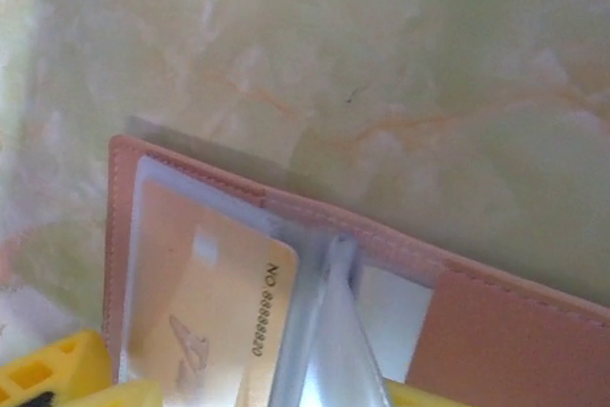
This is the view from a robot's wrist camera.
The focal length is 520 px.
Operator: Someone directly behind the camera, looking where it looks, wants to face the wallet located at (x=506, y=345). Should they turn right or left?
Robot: Right
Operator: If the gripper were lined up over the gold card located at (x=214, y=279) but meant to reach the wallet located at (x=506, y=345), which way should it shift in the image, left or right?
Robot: Right
